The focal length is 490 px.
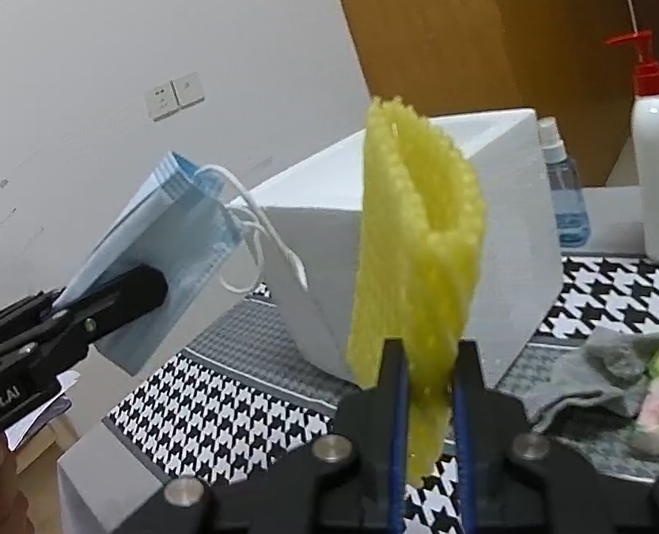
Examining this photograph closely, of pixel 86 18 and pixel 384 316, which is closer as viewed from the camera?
pixel 384 316

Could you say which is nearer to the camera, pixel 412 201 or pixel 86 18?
pixel 412 201

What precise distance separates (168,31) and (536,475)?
137.2 centimetres

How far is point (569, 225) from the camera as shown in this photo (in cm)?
43.1

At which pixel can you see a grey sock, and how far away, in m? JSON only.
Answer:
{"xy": [600, 374], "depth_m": 0.274}

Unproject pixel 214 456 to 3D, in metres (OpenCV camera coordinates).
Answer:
(-0.099, 0.155, 0.370)

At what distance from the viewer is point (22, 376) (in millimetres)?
140

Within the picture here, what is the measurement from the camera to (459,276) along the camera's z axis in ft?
0.292

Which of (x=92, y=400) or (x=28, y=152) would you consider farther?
(x=92, y=400)

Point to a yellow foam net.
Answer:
(416,261)

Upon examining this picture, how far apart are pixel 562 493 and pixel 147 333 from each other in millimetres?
185

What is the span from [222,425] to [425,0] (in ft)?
4.705

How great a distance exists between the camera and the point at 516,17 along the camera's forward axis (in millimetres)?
1316

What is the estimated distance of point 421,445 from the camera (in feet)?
0.415

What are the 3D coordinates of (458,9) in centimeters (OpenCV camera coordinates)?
(37.4, -80.2, 131.2)

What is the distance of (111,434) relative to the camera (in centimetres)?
44.7

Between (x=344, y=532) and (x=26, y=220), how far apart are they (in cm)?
116.7

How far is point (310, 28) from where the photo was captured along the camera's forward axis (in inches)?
59.02

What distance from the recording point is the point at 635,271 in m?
0.357
